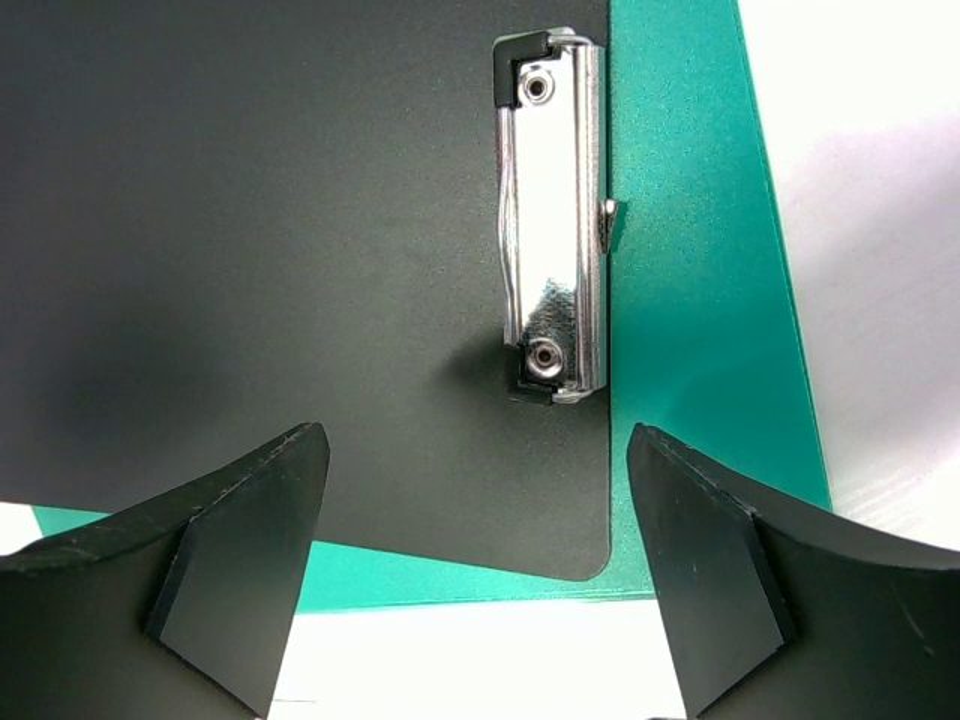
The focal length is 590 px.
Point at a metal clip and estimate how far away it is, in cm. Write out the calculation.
Position in the image: (551, 218)
Edge pixels: (499, 217), (616, 213)
Size in pixels = √((616 - 499)² + (217 - 213)²) = 117 px
Physical size ≈ 3.1 cm
Depth = focal length · physical size / size in pixels = 590 · 3.1 / 117 = 15.6 cm
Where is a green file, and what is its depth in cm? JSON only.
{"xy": [690, 270], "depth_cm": 15.6}
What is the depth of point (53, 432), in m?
0.263
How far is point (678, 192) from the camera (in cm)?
15.2
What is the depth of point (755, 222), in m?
0.148
